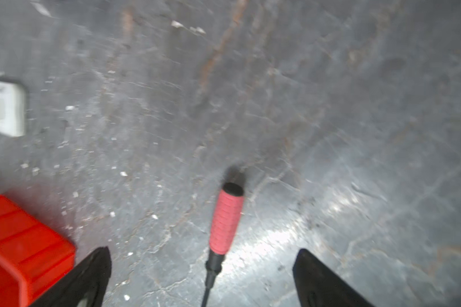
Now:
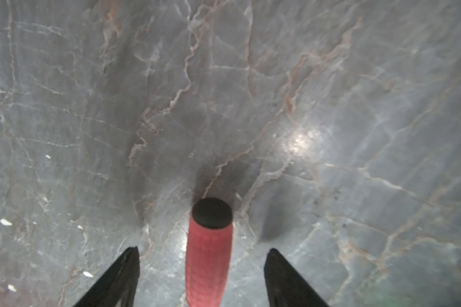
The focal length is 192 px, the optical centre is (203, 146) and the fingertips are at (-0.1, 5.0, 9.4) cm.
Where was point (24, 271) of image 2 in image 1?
[123, 205]
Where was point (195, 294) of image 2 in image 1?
[214, 234]
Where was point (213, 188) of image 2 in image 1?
[237, 180]
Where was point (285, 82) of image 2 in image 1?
[286, 128]
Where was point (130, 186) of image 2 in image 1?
[192, 168]
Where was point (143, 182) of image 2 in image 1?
[199, 167]
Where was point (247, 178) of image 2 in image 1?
[257, 178]
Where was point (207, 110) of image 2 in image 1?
[241, 135]
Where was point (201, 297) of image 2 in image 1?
[217, 237]
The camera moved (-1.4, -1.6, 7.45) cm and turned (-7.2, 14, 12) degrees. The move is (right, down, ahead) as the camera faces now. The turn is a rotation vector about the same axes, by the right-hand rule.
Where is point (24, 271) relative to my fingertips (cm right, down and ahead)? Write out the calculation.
Match in image 1: (123, 205)
Lens distortion: small
Corrected for the turn = (123, 205) rotated by (7.2, -14, -12) degrees = (79, 207)
Disparity in y = 207 - 271 = -64 px
Pixels from centre = 207 - 146 = 61 px
Depth = (focal length × move down - pixels from centre × move ahead) / disparity = (192 × (-1.6) - 61 × 7.45) / (-64) = (-307.2 - 454.45) / (-64) = -761.65 / (-64) = 11.9 cm
Right of the camera ≈ -11.1 cm
Down from the camera ≈ 7.3 cm
Offset = (right, down, depth) - fingertips = (-11.1, 7.3, 11.9) - (-0.1, 5.0, 9.4) = (-11.0, 2.3, 2.5) cm
Between the fingers? no
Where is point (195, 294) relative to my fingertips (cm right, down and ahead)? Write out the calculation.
Match in image 1: (214, 234)
Lens distortion: small
Corrected for the turn = (214, 234) rotated by (7.2, -14, -12) degrees = (183, 208)
Disparity in y = 208 - 294 = -86 px
Pixels from centre = 208 - 146 = 62 px
Depth = (focal length × move down - pixels from centre × move ahead) / disparity = (192 × (-1.6) - 62 × 7.45) / (-86) = (-307.2 - 461.9) / (-86) = -769.1 / (-86) = 8.9 cm
Right of the camera ≈ -0.4 cm
Down from the camera ≈ 6.5 cm
Offset = (right, down, depth) - fingertips = (-0.4, 6.5, 8.9) - (-0.1, 5.0, 9.4) = (-0.3, 1.5, -0.5) cm
Between the fingers? maybe
